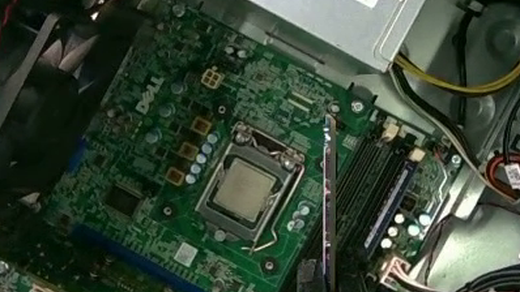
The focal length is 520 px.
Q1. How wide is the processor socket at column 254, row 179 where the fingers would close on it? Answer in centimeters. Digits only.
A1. 4.8

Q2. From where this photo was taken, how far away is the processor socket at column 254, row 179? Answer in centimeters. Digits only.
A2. 33.0

